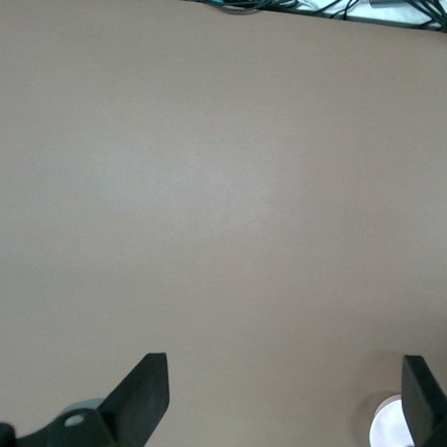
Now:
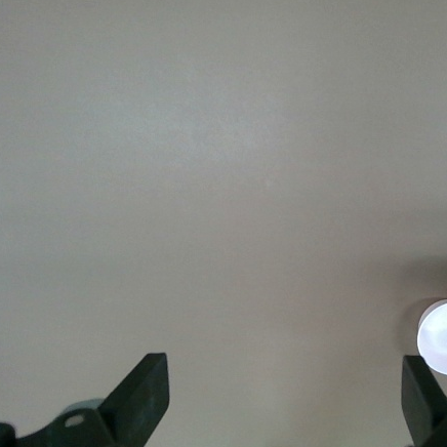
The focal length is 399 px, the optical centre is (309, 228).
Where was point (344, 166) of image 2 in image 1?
[320, 256]
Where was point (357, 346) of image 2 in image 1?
[312, 430]
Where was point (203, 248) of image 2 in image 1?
[177, 315]
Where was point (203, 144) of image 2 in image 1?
[193, 219]
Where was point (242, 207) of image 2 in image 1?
[220, 281]
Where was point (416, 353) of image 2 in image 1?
[369, 445]
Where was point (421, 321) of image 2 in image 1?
[377, 413]
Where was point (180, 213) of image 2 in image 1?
[162, 279]
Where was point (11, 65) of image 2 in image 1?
[34, 127]
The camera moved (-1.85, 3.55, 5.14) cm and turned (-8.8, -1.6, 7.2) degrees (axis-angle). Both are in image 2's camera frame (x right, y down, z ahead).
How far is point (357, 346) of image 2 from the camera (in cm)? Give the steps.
Match in image 1: (312, 430)
Lens distortion: small
Without the rotation = (312, 430) rotated by (8.8, 1.6, -7.2) degrees = (343, 356)
Disparity in x = 343 - 357 = -14 px
Pixels from centre = 343 - 309 = 34 px
Depth = (focal length × move right - pixels from centre × move ahead) / disparity = (399 × (-1.85) - 34 × 5.14) / (-14) = (-738.15 - 174.76) / (-14) = -912.91 / (-14) = 65.2 cm
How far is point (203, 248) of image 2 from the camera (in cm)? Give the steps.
Match in image 1: (177, 315)
Lens distortion: small
Without the rotation = (177, 315) rotated by (8.8, 1.6, -7.2) degrees = (200, 267)
Disparity in y = 267 - 248 = 19 px
Pixels from centre = 267 - 228 = 39 px
Depth = (focal length × move down - pixels from centre × move ahead) / disparity = (399 × 3.55 - 39 × 5.14) / 19 = (1416.45 - 200.46) / 19 = 1215.99 / 19 = 64.0 cm
